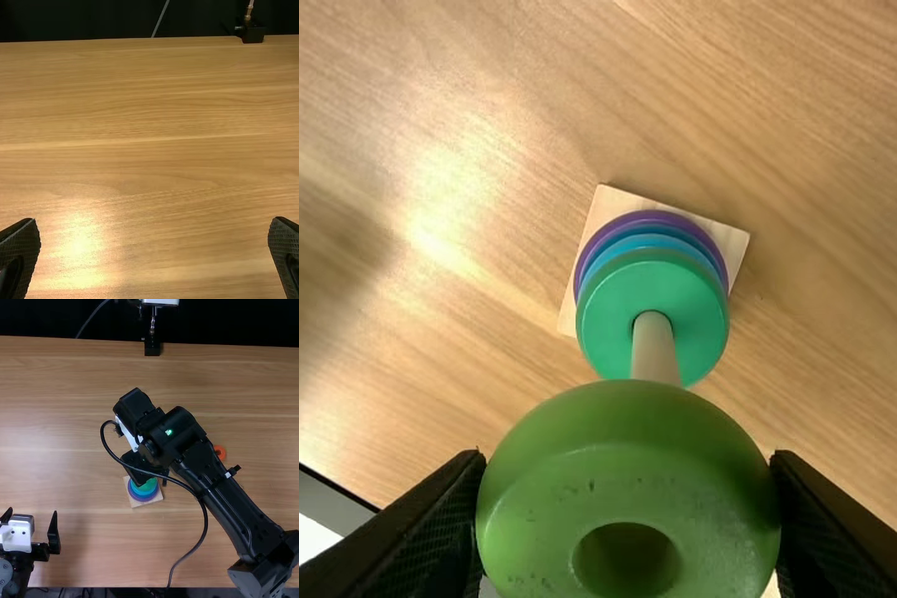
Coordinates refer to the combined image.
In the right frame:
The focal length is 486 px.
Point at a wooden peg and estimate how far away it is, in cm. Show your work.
Pixel: (654, 355)
Endpoints: (632, 349), (674, 349)
Size in pixels = 674 - 632 = 42 px
Actual size ~ 1.3 cm
Depth = focal length * actual size / size in pixels = 486 * 1.3 / 42 = 15.0 cm
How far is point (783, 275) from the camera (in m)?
0.274
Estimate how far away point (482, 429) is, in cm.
30.7
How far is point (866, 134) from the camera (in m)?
0.252
